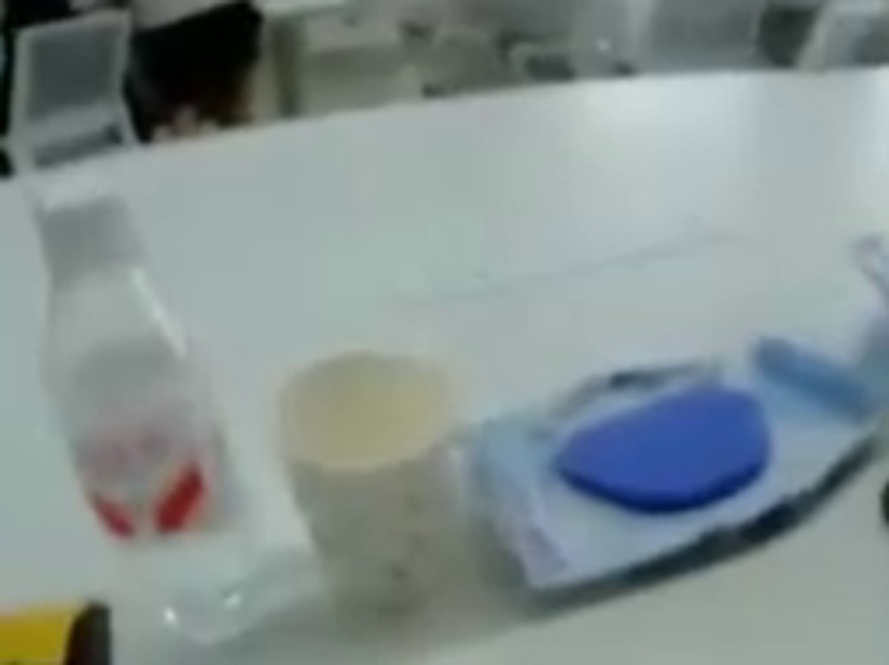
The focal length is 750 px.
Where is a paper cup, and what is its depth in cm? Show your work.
Position in the image: (369, 421)
Edges: (291, 488), (448, 477)
Apparent span = sqrt((448 - 291)**2 + (488 - 477)**2) = 157 px
Actual span ~ 5.4 cm
Depth = focal length * actual span / apparent span = 750 * 5.4 / 157 = 25.8 cm
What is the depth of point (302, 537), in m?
0.303
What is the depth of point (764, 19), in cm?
248.2
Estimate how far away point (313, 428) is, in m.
0.250
